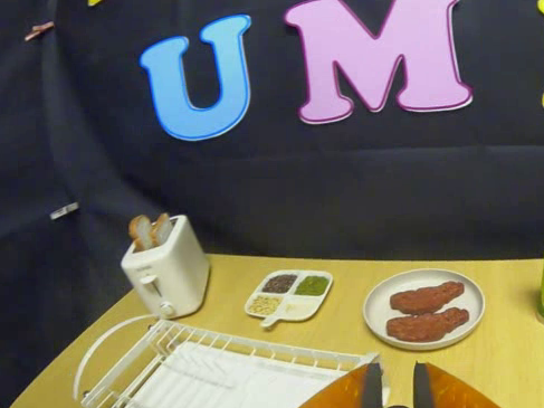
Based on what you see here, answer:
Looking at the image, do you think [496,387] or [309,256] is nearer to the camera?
[496,387]

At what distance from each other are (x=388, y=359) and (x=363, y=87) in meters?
0.589

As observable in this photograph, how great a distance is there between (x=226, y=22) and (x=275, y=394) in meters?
0.859

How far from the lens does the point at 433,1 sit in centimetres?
57.7

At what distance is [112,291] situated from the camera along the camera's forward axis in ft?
3.931

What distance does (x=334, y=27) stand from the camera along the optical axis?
68.4 centimetres

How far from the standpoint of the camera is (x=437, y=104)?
655 mm

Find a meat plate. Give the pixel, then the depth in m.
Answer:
(425, 309), 0.528 m

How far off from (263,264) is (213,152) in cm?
33.8

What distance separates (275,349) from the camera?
0.471 metres

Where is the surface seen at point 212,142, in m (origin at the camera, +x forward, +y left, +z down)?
(0.913, 0.157, -0.174)

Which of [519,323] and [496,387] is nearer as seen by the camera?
[496,387]

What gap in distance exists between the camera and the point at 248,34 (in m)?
0.769

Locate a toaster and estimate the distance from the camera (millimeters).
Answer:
[165,264], 686 millimeters

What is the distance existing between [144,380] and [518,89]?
94.7 centimetres

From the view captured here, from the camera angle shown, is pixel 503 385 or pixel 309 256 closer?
pixel 503 385

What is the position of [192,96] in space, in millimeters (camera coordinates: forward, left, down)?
(889, 219, -304)

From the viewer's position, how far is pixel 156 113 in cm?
95.5

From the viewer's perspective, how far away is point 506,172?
0.641 m

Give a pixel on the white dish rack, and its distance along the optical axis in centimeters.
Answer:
(180,385), 52.0 centimeters

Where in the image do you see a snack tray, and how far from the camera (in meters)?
(289, 296), 0.681 meters
